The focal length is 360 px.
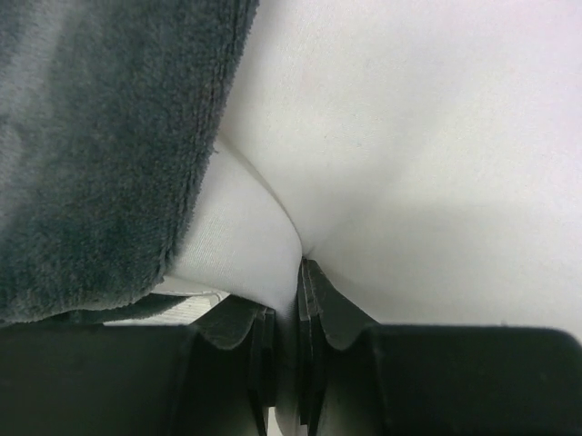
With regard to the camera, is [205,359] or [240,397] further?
[240,397]

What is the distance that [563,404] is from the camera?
2.9cm

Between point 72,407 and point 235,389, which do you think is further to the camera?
point 235,389

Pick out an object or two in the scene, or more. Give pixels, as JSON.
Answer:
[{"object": "white pillow", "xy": [382, 137]}]

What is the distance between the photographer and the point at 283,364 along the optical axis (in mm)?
101

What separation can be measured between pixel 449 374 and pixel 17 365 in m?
0.04

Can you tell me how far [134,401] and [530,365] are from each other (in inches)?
1.35

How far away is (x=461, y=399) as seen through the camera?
0.03 metres

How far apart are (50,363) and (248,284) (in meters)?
0.08

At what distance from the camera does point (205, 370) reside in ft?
0.11

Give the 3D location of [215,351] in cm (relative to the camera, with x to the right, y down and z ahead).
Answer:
(-0.8, 1.5, 3.9)

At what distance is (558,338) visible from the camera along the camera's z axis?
3.3 centimetres

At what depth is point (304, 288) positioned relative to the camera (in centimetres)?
10.6

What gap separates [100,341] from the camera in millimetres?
33

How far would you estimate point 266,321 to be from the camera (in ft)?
0.28

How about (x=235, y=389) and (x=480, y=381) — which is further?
(x=235, y=389)

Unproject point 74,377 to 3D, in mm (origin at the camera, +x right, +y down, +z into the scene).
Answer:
(-19, 14, 31)
